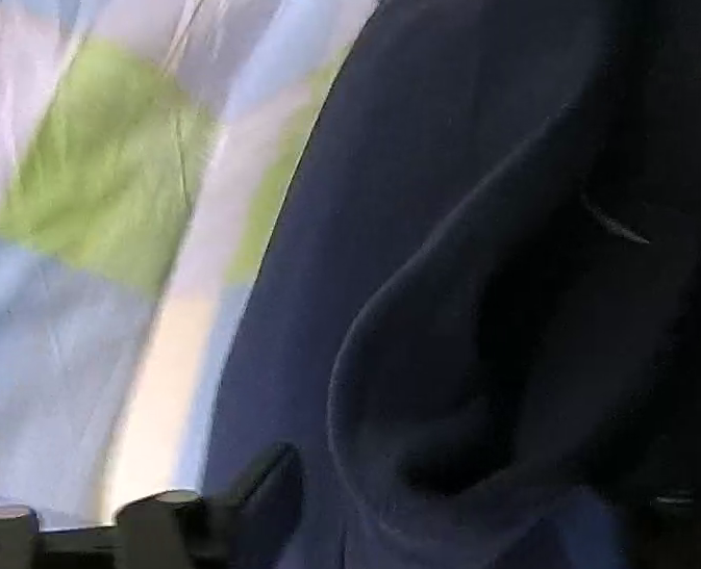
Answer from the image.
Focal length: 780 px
Pixel (130, 75) and pixel (228, 284): which one is nearer to the camera?
[a] pixel (228, 284)
[b] pixel (130, 75)
Answer: [a]
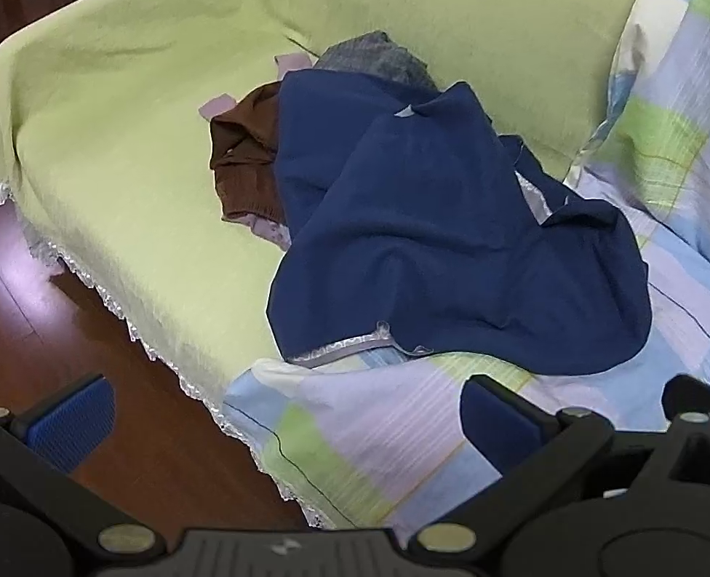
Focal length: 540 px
Pixel (230, 114) and pixel (174, 31): which one is nearer to the camera?
[a] pixel (230, 114)
[b] pixel (174, 31)
Answer: [a]
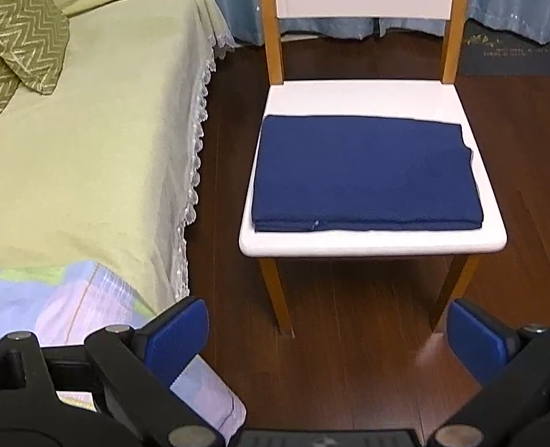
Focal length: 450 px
Pixel (373, 121) and pixel (498, 294): which one is nearer to the camera?
[a] pixel (498, 294)
[b] pixel (373, 121)
Answer: [b]
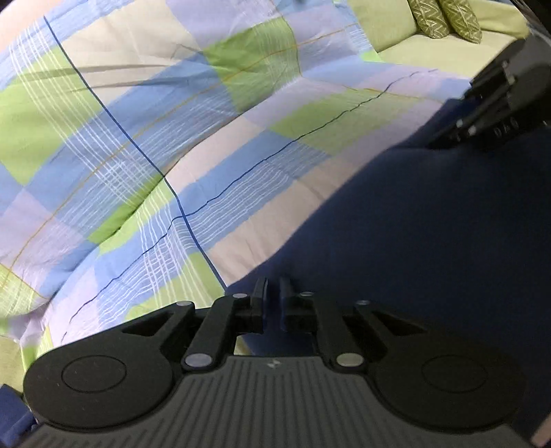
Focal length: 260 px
Pixel (311, 74) and pixel (179, 286): which one is nearer to the camera?
[a] pixel (179, 286)
[b] pixel (311, 74)
Answer: [a]
